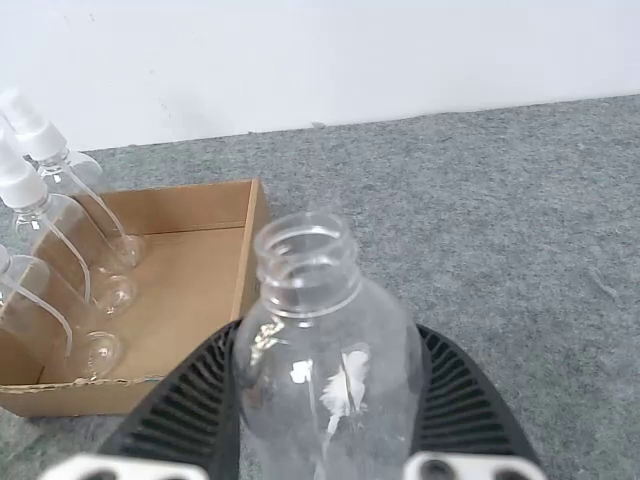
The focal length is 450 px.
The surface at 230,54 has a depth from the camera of 44.1 centimeters.
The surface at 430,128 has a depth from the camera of 48.5 centimeters.
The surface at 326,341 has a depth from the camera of 10.2 centimeters.
